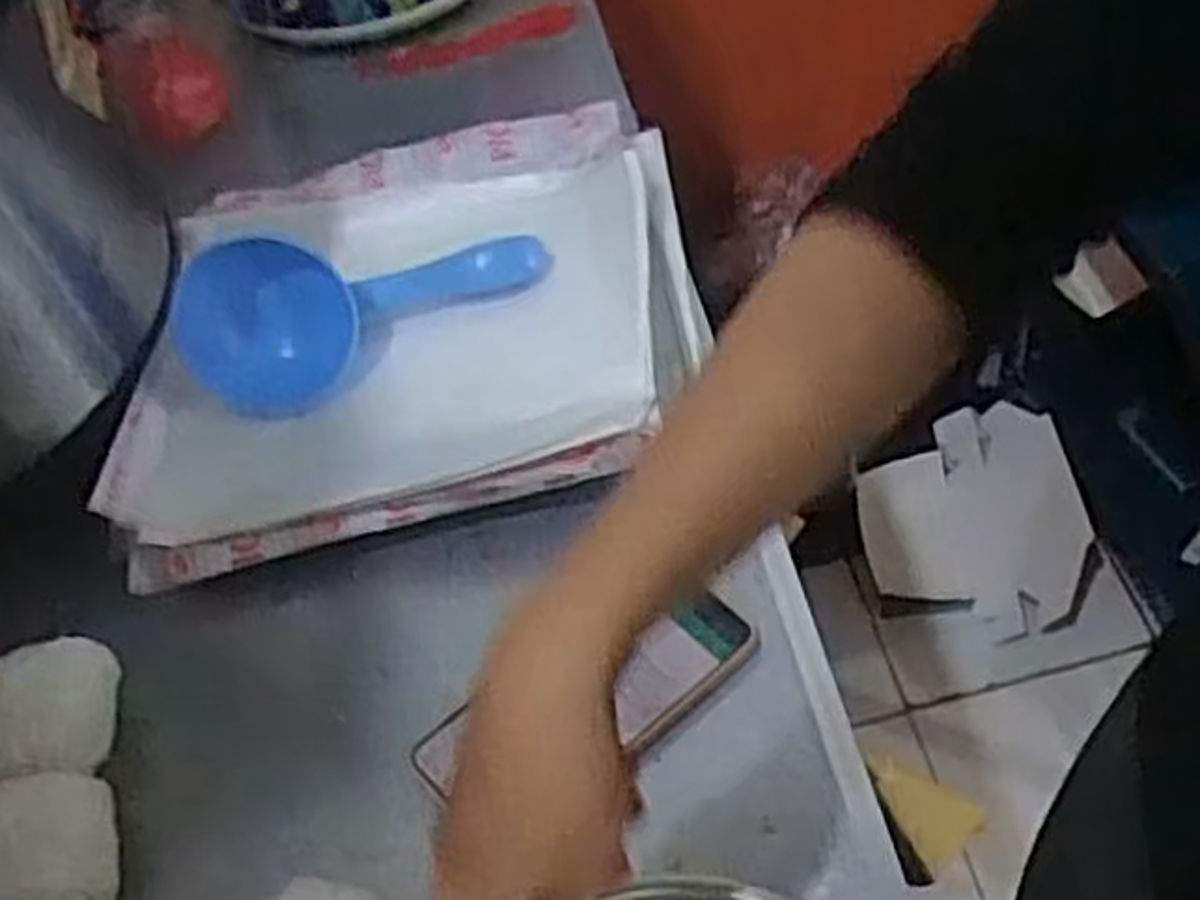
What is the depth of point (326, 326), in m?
0.70
